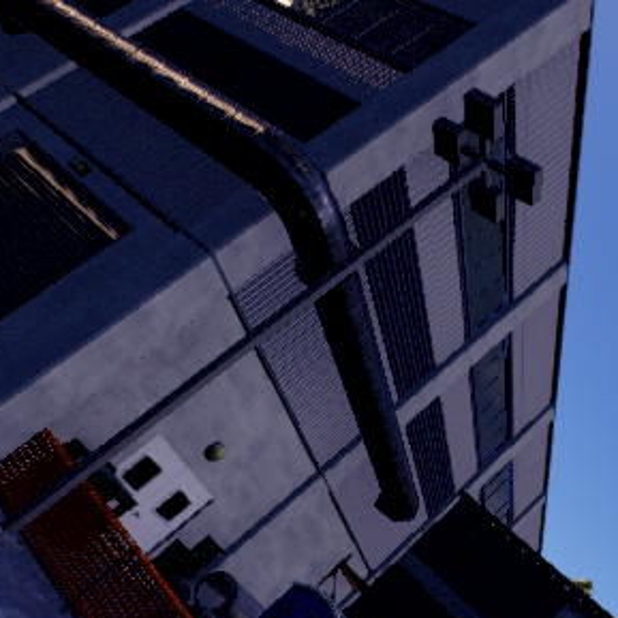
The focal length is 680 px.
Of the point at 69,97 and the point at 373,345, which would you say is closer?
the point at 373,345

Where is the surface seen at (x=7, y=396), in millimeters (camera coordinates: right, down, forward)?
(-4535, 1444, 11084)

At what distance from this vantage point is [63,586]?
10298mm

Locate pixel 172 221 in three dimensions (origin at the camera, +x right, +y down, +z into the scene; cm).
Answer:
(-230, -141, 1289)

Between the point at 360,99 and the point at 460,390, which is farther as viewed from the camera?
the point at 460,390

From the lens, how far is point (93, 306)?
1197cm

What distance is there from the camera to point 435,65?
14.3 metres

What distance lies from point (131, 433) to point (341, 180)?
19.6ft

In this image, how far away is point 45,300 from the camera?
12.7 meters

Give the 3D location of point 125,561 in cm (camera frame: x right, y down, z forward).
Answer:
(-253, 357, 950)

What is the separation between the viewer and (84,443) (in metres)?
12.7

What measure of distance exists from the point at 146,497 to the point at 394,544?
12.2 meters

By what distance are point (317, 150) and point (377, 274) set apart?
10.9 ft

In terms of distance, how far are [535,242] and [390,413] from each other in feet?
23.2

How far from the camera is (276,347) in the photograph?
1462cm

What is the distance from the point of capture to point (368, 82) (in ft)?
48.6

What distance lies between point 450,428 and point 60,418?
530 inches

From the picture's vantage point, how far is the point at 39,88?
57.8 feet

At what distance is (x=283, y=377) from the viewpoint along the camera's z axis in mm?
15221

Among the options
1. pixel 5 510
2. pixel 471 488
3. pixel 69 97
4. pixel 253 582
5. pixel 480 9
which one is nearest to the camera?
pixel 5 510

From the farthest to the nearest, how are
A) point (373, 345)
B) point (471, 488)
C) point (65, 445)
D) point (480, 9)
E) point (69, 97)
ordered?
point (471, 488)
point (69, 97)
point (480, 9)
point (373, 345)
point (65, 445)

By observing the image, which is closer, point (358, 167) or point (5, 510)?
point (5, 510)

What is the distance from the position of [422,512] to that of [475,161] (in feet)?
49.7
